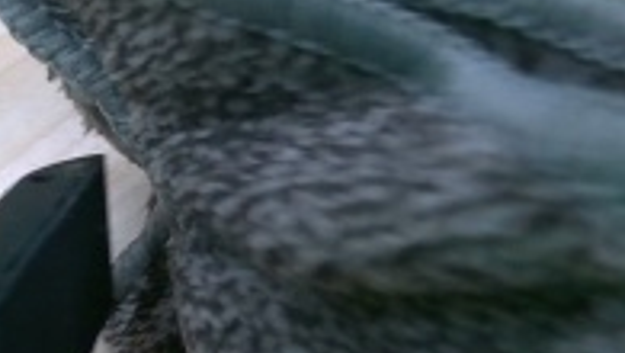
<question>Q: distance between point (344, 129) and the grey cloth @ (376, 309)?</question>
<answer>~16 millimetres</answer>
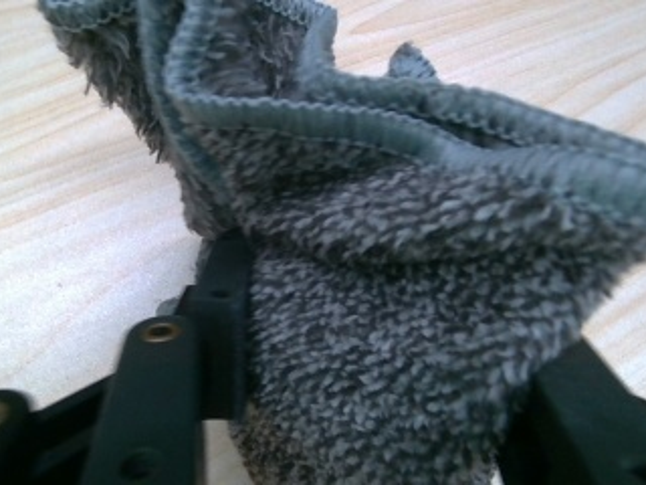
<question>Q: distance between point (596, 118) and point (473, 57)?</question>
<answer>~50 millimetres</answer>
